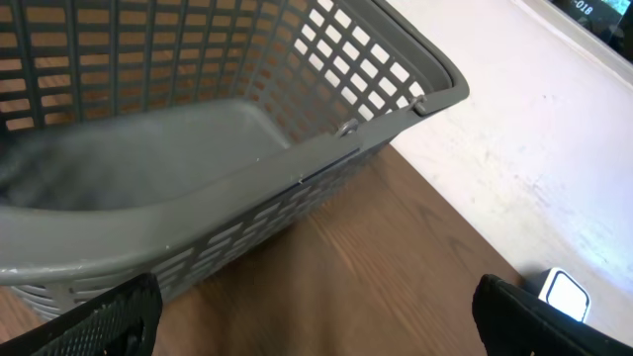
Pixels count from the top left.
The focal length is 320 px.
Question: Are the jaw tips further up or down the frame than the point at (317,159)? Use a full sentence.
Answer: The jaw tips are further down in the frame.

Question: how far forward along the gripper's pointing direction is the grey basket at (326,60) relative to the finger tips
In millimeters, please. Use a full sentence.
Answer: In the pointing direction, the distance still to close between the jaws and the grey basket at (326,60) is 390 mm.

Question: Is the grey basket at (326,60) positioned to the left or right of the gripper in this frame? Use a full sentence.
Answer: Aligning the TCP with the grey basket at (326,60) requires a shift to the right.

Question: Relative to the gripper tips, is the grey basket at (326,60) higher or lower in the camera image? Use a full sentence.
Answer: In the camera image, the grey basket at (326,60) appears higher than the gripper tips.

